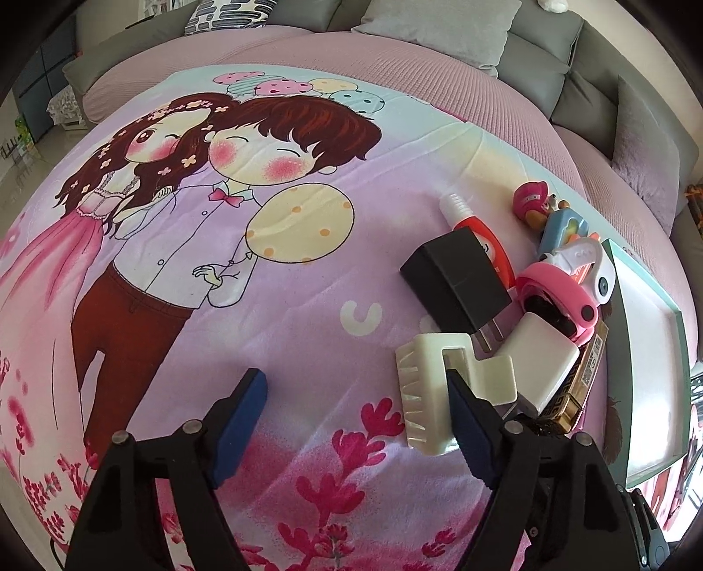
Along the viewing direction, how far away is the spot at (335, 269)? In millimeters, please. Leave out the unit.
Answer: 146
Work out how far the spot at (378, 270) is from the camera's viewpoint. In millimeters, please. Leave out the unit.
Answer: 149
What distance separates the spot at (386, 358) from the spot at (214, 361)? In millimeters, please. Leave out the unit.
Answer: 84
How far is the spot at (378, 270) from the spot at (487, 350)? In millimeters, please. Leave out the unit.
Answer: 78
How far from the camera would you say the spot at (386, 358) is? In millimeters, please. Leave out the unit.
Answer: 129
